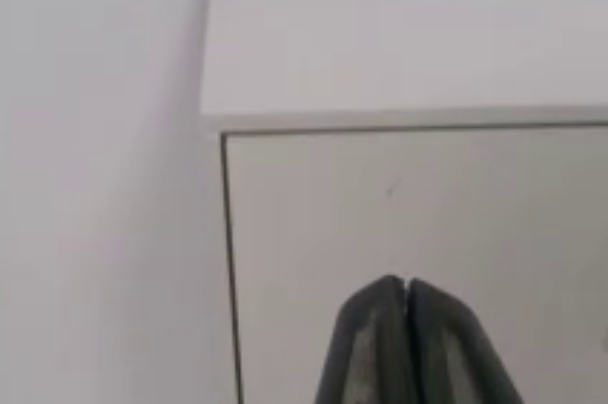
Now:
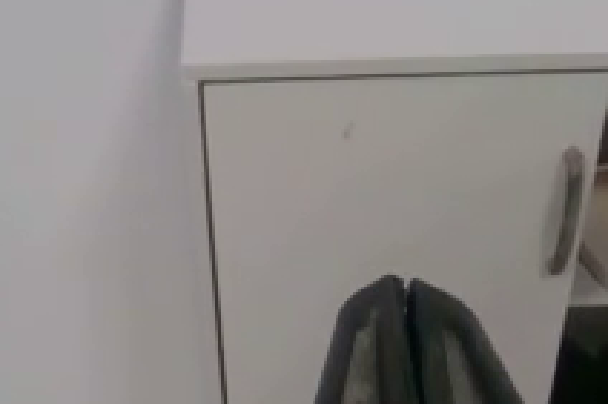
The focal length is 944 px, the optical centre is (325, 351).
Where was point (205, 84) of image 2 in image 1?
[228, 136]
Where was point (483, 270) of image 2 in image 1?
[540, 340]
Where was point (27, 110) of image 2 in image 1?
[35, 142]
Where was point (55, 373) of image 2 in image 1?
out of view
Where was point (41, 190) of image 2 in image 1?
[51, 228]
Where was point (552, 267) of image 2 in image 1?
out of view
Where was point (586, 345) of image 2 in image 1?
out of view
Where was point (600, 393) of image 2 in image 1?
out of view
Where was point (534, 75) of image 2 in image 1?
out of view
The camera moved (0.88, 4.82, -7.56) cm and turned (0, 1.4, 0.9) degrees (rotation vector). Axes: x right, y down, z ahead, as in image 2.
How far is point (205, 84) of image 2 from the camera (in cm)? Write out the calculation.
Match in image 1: (228, 136)
Lens distortion: small
With the camera's turn undone = (228, 136) rotated by (0, -1.4, -0.9) degrees = (201, 137)
Disparity in y = 137 − 84 = 53 px
Pixels from centre = 137 − 351 = -214 px
Depth = (focal length × move down − pixels from centre × move ahead) ÷ disparity = (944 × 4.82 − (-214) × (-7.56)) ÷ 53 = (4550.08 − 1617.84) ÷ 53 = 2932.24 ÷ 53 = 55.3 cm
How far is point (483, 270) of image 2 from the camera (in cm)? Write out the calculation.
Match in image 1: (540, 340)
Lens distortion: small
With the camera's turn undone = (540, 340) rotated by (0, -1.4, -0.9) degrees = (516, 337)
Disparity in y = 337 − 270 = 67 px
Pixels from centre = 337 − 351 = -14 px
Depth = (focal length × move down − pixels from centre × move ahead) ÷ disparity = (944 × 4.82 − (-14) × (-7.56)) ÷ 67 = (4550.08 − 105.84) ÷ 67 = 4444.24 ÷ 67 = 66.3 cm
